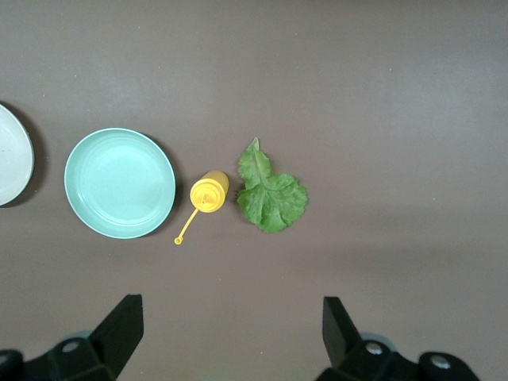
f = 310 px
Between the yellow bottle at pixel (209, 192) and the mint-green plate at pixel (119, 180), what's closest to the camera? The yellow bottle.
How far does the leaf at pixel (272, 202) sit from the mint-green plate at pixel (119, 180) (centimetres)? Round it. 28 centimetres.
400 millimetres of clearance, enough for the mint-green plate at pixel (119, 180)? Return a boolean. True
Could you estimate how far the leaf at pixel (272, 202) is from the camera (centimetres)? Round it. 55 centimetres.
